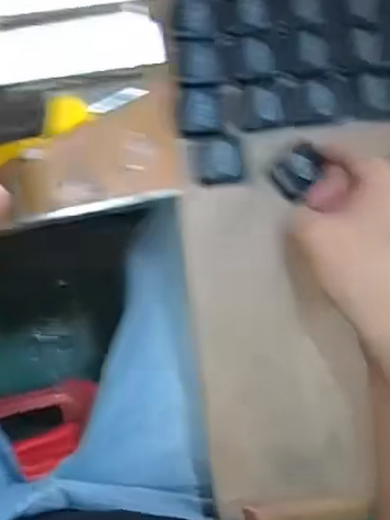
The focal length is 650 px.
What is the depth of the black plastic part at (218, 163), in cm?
51.3
